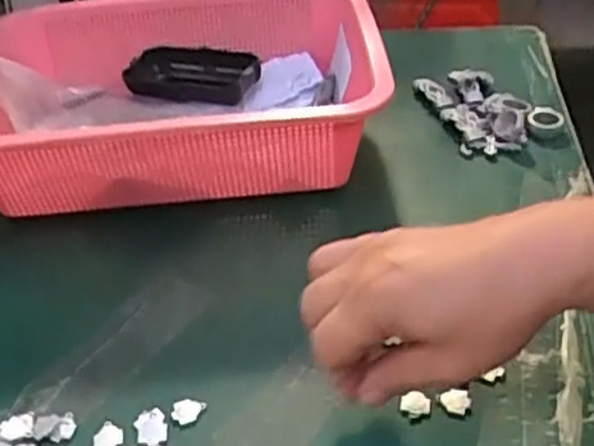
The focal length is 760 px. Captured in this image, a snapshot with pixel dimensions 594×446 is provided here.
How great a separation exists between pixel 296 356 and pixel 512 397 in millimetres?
112

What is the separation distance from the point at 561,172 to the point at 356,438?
26.2 cm

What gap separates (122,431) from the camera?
1.238 feet

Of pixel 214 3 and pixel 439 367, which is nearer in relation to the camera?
pixel 439 367

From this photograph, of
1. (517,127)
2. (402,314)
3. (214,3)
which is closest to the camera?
(402,314)

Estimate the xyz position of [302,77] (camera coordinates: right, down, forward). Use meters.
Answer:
(0.004, -0.113, 0.592)

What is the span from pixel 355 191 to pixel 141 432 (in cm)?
22.5

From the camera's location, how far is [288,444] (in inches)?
14.49

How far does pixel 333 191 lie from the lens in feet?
1.71

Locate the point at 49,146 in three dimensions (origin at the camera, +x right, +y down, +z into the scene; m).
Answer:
(-0.149, -0.046, 0.456)

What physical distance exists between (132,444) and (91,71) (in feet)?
1.24

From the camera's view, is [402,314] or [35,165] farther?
[35,165]

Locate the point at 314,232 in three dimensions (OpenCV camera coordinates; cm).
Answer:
(1.1, 0.6, 50.1)

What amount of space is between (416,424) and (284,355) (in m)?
0.08

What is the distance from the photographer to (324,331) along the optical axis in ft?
1.11

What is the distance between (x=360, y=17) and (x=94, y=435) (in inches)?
12.98

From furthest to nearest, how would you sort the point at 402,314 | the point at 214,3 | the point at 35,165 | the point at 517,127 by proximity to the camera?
the point at 214,3, the point at 517,127, the point at 35,165, the point at 402,314

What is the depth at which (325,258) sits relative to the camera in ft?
1.20

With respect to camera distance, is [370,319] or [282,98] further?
[282,98]

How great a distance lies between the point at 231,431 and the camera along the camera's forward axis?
1.232ft

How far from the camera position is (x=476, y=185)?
0.54 metres

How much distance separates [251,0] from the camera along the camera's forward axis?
62.0 centimetres

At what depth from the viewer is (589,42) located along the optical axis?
2.23 meters
